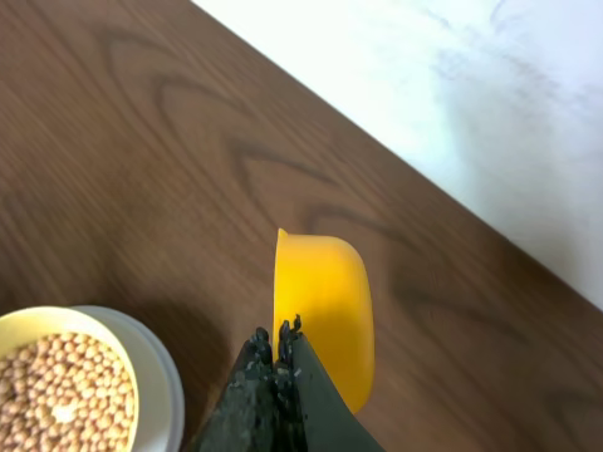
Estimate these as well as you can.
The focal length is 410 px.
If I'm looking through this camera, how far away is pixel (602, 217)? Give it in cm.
31.0
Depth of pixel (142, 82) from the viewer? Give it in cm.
40.2
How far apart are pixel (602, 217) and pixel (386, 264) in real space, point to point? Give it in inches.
6.1
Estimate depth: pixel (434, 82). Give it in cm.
32.1
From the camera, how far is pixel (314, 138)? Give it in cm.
40.3
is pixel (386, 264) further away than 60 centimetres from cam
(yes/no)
No
